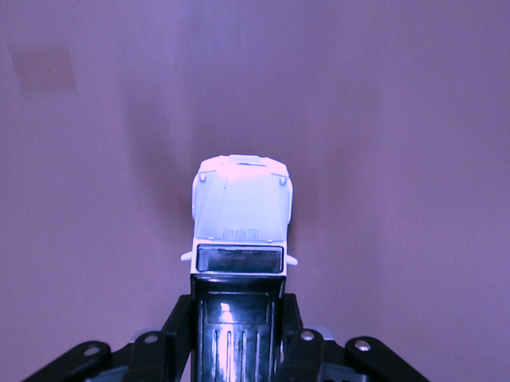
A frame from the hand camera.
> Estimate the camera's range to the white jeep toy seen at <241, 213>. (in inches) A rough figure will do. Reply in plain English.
The depth of the white jeep toy seen at <241, 213> is 6 in.
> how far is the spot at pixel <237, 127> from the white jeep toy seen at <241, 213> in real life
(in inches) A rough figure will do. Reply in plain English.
The actual distance between the white jeep toy seen at <241, 213> and the spot at pixel <237, 127> is close to 2 in.
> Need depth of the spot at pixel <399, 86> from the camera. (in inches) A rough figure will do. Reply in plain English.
The distance between the lens and the spot at pixel <399, 86> is 7 in.
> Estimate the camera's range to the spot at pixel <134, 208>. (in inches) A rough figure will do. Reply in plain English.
Measured from the camera, the spot at pixel <134, 208> is 7 in away.
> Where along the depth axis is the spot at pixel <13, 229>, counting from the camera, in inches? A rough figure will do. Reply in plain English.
The camera sees the spot at pixel <13, 229> at a depth of 7 in.
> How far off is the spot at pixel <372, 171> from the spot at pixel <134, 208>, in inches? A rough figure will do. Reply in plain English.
Between the spot at pixel <134, 208> and the spot at pixel <372, 171>, the distance is 5 in.
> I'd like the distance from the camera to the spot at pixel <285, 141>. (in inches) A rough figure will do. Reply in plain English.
The image puts the spot at pixel <285, 141> at a depth of 7 in.
